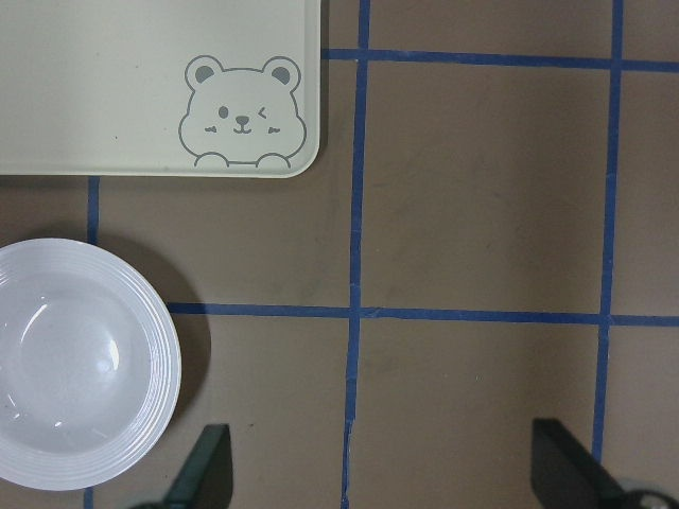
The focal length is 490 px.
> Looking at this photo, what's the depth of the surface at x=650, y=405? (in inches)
The camera is 18.3 in from the surface at x=650, y=405.
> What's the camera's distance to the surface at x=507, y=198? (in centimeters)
Roughly 45.5 cm.
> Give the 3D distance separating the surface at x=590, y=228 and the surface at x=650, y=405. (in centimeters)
Estimated: 17.9 cm.
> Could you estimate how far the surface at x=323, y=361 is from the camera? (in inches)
18.0 in or so.
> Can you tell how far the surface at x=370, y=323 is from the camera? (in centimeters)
Somewhere near 45.7 cm.
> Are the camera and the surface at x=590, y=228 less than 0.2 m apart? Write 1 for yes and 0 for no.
0
